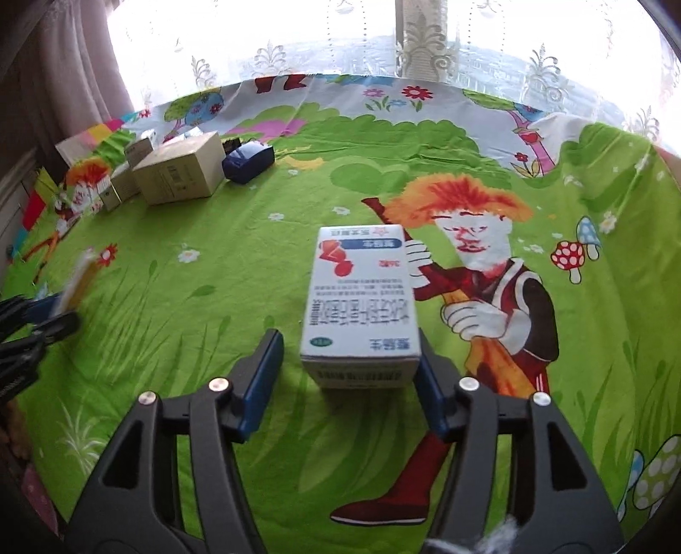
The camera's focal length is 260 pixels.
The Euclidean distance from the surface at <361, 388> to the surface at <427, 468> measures 4.9 centimetres.
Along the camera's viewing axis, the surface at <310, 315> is 9.3 centimetres out.
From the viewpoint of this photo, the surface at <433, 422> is 7.0 centimetres away.
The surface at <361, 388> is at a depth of 11.1 centimetres.
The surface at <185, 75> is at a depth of 37.9 centimetres.
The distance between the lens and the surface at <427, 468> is 8.4 centimetres.
